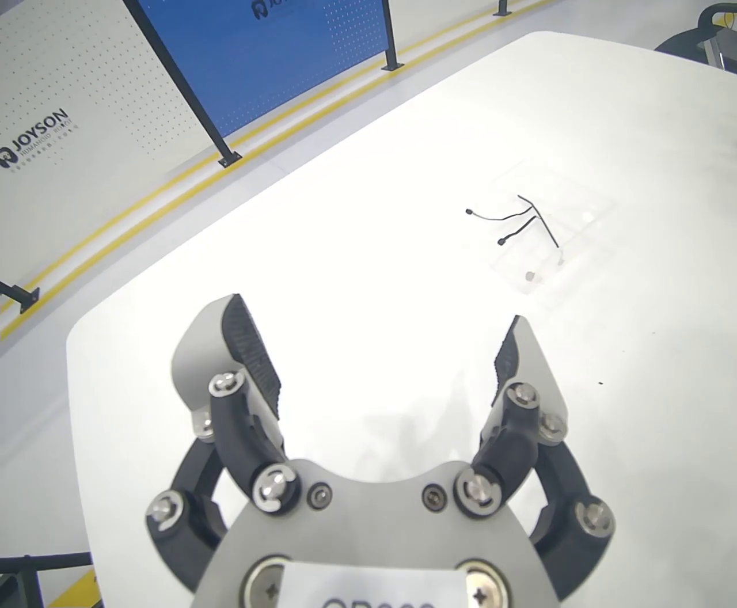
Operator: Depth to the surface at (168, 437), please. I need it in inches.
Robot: Maybe 8.7 inches.
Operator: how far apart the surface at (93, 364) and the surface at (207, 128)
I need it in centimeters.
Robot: Somewhere around 180.5 centimeters.
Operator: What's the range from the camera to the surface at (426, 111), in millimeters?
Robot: The depth is 427 millimeters.
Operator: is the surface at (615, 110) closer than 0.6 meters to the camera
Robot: Yes.
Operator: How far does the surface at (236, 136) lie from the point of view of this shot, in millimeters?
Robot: Approximately 1771 millimeters.
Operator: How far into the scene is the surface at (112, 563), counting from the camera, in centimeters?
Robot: That's 17.6 centimeters.
